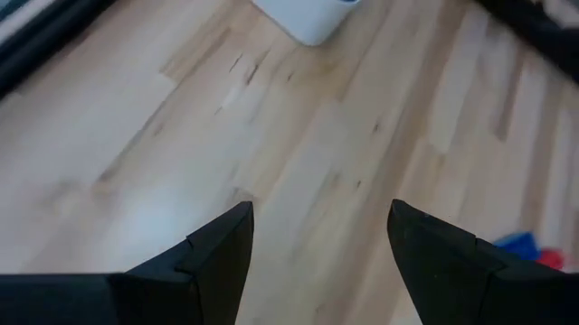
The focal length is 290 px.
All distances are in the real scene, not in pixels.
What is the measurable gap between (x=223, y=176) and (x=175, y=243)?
0.072 meters

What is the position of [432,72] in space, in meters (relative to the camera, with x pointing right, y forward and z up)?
(0.196, 0.406, 0.130)

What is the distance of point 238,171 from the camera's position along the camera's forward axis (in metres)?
0.283

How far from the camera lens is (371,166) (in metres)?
0.335

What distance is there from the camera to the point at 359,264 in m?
0.301

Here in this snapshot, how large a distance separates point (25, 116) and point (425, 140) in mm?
410

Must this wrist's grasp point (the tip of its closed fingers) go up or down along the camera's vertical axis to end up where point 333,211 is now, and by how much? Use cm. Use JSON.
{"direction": "down", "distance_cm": 2.9}

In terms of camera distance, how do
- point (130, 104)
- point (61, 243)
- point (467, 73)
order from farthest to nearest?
point (467, 73)
point (130, 104)
point (61, 243)

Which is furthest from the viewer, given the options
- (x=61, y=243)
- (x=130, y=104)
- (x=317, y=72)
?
(x=317, y=72)

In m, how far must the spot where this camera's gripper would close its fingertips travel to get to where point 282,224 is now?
0.181

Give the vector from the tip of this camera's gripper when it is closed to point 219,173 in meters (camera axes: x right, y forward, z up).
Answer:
(-0.079, 0.168, 0.011)

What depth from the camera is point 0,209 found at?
21.7cm

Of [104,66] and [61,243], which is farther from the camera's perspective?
[104,66]

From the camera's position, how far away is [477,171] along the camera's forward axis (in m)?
0.388

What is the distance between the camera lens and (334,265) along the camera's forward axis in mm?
292

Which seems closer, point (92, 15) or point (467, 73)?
point (92, 15)

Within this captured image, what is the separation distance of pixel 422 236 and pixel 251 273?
0.212m

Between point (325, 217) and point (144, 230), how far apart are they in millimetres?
168

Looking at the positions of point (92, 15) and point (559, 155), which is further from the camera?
point (559, 155)

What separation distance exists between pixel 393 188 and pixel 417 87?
150 mm

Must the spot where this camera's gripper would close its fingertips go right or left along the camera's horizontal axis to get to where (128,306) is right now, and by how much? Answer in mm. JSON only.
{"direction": "left", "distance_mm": 32}

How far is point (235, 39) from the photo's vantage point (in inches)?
12.51

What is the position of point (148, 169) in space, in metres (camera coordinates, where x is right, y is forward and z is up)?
(-0.127, 0.258, -0.003)

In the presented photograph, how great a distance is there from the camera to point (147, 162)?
259mm

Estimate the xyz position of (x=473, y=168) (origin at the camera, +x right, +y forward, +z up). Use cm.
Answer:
(24.1, 38.7, -0.4)

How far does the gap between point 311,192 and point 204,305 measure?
9.61 inches

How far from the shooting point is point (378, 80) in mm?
370
